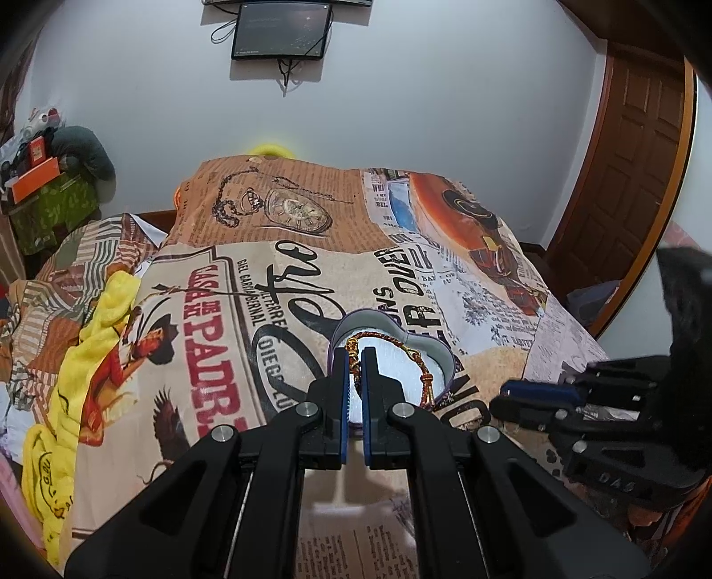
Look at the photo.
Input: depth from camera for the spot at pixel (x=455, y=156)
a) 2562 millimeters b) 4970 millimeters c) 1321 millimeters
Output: c
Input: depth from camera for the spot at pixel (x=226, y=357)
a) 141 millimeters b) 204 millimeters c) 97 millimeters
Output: b
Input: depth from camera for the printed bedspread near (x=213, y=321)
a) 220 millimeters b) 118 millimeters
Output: a
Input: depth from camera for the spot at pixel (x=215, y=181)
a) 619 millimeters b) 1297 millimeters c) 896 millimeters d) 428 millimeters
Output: d
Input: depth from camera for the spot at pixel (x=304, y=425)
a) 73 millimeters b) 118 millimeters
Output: a
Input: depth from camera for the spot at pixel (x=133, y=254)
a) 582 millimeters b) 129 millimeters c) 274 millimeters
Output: a
